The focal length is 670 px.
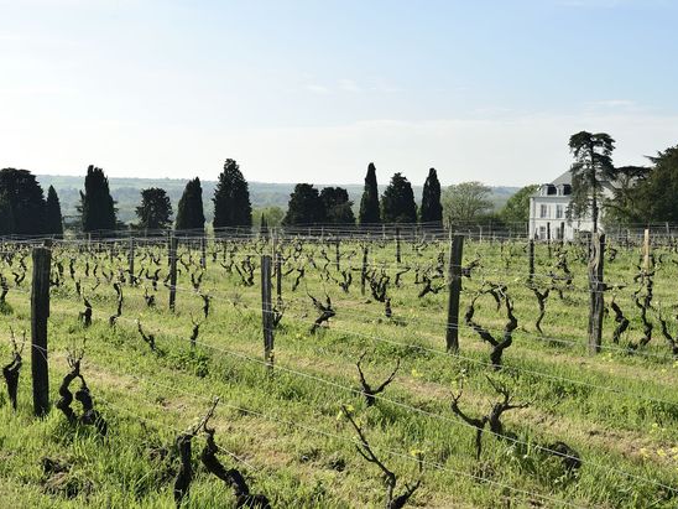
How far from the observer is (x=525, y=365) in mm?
9831

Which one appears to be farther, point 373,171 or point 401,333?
point 373,171

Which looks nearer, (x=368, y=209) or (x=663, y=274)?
(x=663, y=274)

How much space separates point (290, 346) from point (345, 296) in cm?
714

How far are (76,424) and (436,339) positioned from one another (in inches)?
266

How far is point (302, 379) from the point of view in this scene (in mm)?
8893

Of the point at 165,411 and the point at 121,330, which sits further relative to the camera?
the point at 121,330

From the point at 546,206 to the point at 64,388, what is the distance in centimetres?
7475

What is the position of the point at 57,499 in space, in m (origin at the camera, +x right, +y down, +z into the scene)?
(-2.23, 1.94, 5.14)

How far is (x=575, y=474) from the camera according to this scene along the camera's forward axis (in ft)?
19.7

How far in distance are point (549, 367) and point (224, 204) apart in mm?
51223

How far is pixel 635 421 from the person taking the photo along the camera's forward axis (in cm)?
765

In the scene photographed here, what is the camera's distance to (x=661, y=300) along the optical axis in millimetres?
16323

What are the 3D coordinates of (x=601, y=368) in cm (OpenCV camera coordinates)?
(389, 169, 1015)

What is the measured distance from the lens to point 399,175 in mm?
61693

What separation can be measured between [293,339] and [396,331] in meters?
2.01

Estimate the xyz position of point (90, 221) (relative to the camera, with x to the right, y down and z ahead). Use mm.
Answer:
(-21740, -2927, 57077)

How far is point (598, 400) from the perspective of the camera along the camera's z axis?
8.23m

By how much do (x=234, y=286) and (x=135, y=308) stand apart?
5.19 m

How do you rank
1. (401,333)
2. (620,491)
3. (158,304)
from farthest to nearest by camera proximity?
1. (158,304)
2. (401,333)
3. (620,491)

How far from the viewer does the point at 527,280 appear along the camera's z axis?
66.5 feet

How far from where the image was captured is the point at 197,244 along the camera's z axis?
1746 inches

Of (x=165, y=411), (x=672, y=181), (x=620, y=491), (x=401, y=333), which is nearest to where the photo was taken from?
(x=620, y=491)
